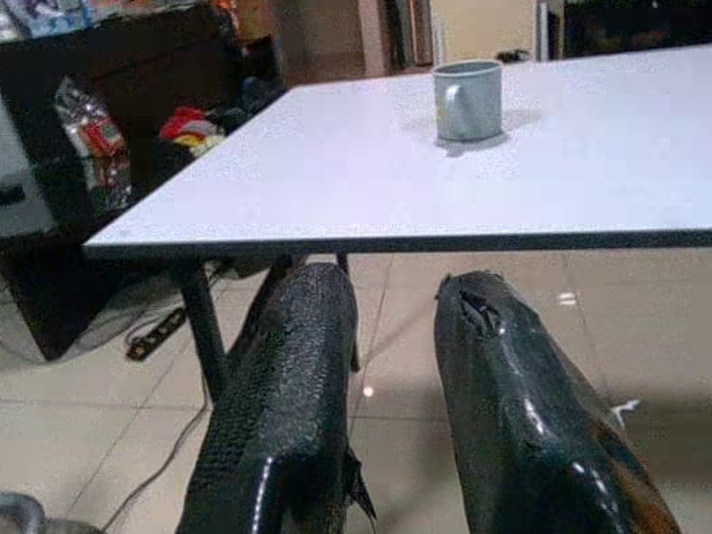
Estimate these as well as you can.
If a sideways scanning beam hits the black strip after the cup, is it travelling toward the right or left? Right
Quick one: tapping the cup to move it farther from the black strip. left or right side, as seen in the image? Right
